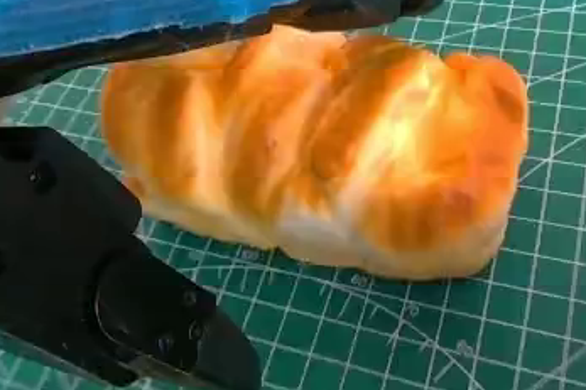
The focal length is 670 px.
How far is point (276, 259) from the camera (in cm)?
18.3
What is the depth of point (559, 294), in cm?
16.1
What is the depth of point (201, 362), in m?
0.104
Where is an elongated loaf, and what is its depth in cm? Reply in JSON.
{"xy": [321, 149], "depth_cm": 15.6}
